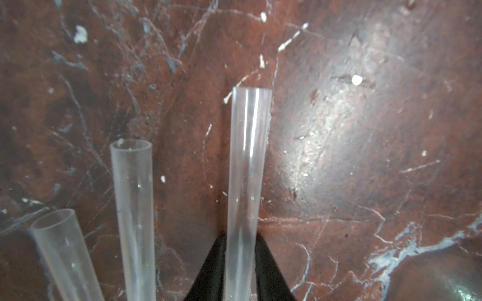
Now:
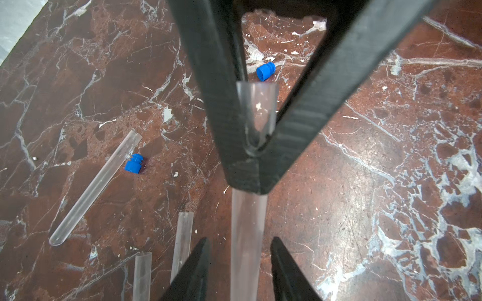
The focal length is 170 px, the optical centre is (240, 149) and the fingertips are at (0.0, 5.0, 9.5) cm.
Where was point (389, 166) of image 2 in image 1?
out of view
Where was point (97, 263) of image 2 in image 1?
out of view
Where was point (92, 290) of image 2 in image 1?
out of view
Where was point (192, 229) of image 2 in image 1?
[153, 175]
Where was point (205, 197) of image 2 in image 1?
[177, 109]
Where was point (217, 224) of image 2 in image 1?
[209, 168]
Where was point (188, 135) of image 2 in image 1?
out of view
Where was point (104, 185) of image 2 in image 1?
out of view
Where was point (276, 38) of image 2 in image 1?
out of view
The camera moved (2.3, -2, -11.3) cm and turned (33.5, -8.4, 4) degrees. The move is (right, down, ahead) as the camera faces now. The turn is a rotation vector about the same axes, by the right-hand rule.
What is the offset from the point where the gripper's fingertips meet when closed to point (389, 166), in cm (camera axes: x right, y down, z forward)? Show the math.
Same point in image 1: out of view, so can't triangulate
Depth: about 16.7 cm
Right of the camera = (x - centre x) * depth / focal length = (389 - 240) * 16.7 / 170 = 14.6 cm
Down from the camera = (y - centre y) * depth / focal length = (166 - 149) * 16.7 / 170 = 1.7 cm
From the fingertips = (right, down, depth) - fingertips = (14.6, 1.7, 16.7) - (0.0, 5.0, 9.5) = (14.6, -3.3, 7.2) cm
Is that point where the fingertips would close? no
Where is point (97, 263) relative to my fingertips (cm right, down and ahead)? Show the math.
Same point in image 1: out of view, so can't triangulate
Depth: about 18.8 cm
Right of the camera: about -15.9 cm
Down from the camera: about 11.9 cm
From the fingertips = (right, down, depth) - fingertips = (-15.9, 11.9, 18.8) - (0.0, 5.0, 9.5) = (-15.9, 6.9, 9.3) cm
Is that point where the fingertips would close? no
